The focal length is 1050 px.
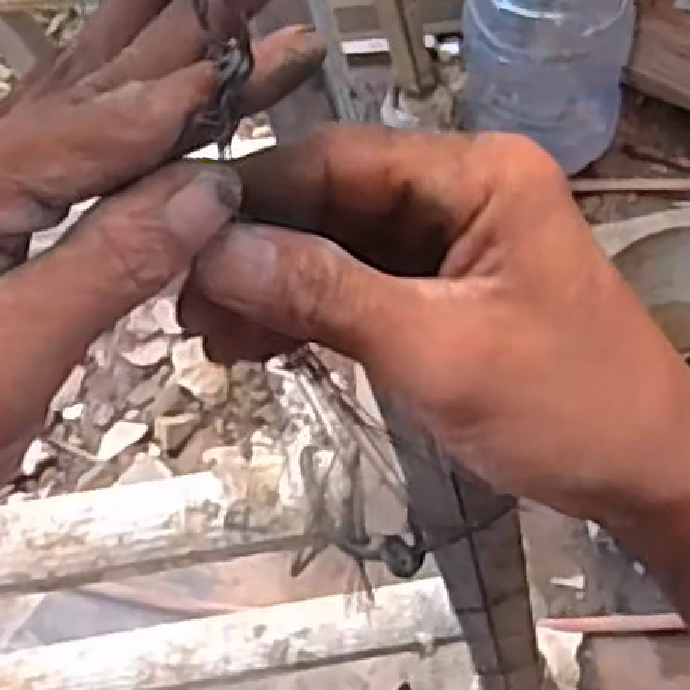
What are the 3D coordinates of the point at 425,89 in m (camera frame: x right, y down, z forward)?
(0.116, -0.371, 1.490)

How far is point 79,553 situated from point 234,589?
0.849 m

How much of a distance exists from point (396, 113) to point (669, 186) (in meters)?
0.471

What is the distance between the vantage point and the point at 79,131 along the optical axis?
227 millimetres

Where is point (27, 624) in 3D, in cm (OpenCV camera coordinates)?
(-41.8, 36.7, 152.9)

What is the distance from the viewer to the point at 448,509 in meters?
0.675

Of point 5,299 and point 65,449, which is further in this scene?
point 65,449

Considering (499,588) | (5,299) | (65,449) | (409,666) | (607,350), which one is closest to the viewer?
(5,299)

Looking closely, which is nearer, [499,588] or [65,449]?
[499,588]

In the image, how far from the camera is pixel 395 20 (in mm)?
1245

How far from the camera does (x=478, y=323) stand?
0.245m

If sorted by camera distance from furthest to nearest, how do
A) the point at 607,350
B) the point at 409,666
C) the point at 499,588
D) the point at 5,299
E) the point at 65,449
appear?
the point at 65,449 > the point at 409,666 > the point at 499,588 > the point at 607,350 > the point at 5,299

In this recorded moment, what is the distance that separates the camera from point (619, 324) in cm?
25.1

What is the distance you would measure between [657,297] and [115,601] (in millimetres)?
868

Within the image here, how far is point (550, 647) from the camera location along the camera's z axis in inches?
51.60

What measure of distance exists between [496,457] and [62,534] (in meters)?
0.490

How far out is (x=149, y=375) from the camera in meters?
1.642

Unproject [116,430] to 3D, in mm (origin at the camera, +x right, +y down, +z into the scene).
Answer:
(-332, 120, 1635)

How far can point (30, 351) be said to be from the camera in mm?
224

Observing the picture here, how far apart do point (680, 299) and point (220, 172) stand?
1363mm

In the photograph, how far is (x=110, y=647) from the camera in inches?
37.08

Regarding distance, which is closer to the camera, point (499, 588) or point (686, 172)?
point (499, 588)

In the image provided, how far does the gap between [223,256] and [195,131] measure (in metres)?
0.033
